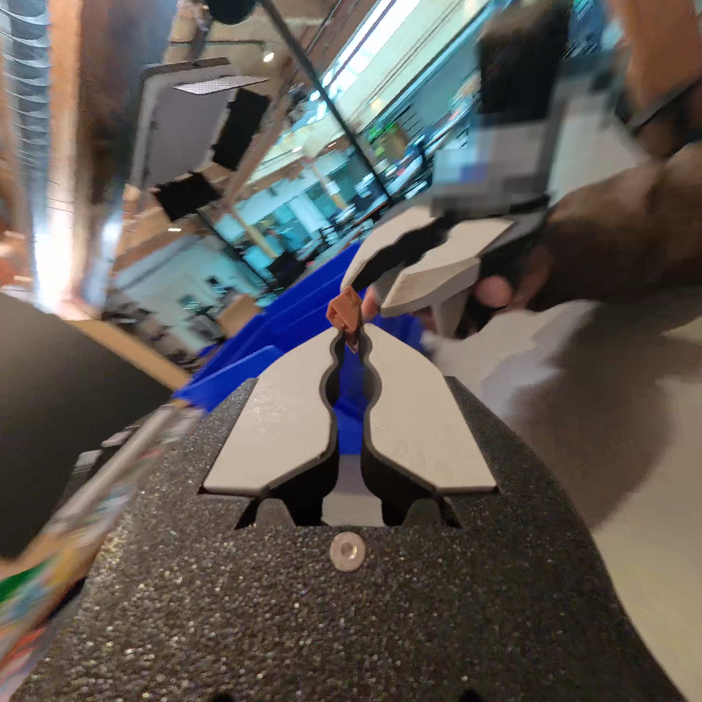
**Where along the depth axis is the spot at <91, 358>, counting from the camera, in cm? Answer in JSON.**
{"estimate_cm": 50.0}

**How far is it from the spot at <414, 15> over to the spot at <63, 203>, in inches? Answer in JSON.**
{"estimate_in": 226.5}

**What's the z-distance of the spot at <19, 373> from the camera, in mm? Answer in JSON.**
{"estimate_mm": 447}

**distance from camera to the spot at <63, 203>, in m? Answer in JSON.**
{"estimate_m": 3.073}

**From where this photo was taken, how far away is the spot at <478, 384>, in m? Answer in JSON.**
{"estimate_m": 0.317}

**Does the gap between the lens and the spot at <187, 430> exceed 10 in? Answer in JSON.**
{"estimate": true}

